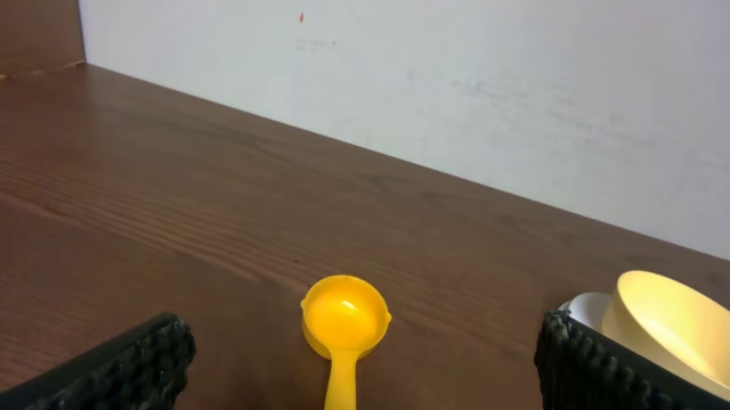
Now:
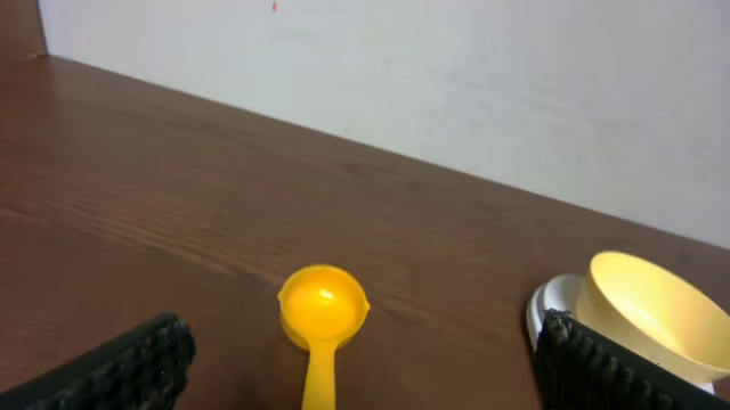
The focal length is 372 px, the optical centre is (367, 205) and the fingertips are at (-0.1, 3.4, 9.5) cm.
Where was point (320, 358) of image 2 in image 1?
[341, 368]
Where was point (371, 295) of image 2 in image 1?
[392, 306]
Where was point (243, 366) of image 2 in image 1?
[265, 371]
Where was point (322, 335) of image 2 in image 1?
[344, 345]
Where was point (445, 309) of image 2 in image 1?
[465, 322]
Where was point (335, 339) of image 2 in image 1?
[357, 350]
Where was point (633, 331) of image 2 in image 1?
[662, 353]
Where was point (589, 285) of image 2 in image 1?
[616, 304]
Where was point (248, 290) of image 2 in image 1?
[270, 297]
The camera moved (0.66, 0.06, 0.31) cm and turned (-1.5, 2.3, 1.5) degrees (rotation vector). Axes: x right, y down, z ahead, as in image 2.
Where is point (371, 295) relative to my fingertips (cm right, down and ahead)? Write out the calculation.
Same point in image 1: (392, 306)
Lens distortion: small
Corrected for the turn = (392, 306) rotated by (1.5, -2.3, -1.5) degrees = (379, 295)
Shift in x = 379 - 371 = 8 px, too small to triangulate
Depth by eye ~ 33.0 cm
Right of the camera = (x - centre x) * depth / focal length = (371 - 367) * 33.0 / 372 = 0.4 cm
Down from the camera = (y - centre y) * depth / focal length = (295 - 205) * 33.0 / 372 = 8.0 cm
From the fingertips = (right, down, depth) - fingertips = (0.4, 8.0, 33.0) - (-0.1, 3.4, 9.5) = (0.5, 4.6, 23.5) cm
Between the fingers? no
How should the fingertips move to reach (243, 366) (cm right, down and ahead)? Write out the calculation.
Same point in image 1: (265, 371)
Lens distortion: small
Corrected for the turn = (265, 371) rotated by (1.5, -2.3, -1.5) degrees = (254, 364)
Shift in x = 254 - 243 = 11 px
Pixels from centre = 254 - 367 = -113 px
Depth = (focal length * move right - pixels from centre * move ahead) / shift = (372 * 0.66 - (-113) * 0.31) / 11 = (245.52 - (-35.03)) / 11 = 280.55 / 11 = 25.5 cm
Right of the camera = (x - centre x) * depth / focal length = (243 - 367) * 25.5 / 372 = -8.5 cm
Down from the camera = (y - centre y) * depth / focal length = (366 - 205) * 25.5 / 372 = 11.0 cm
From the fingertips = (right, down, depth) - fingertips = (-8.5, 11.0, 25.5) - (-0.1, 3.4, 9.5) = (-8.4, 7.6, 16.0) cm
Between the fingers? no
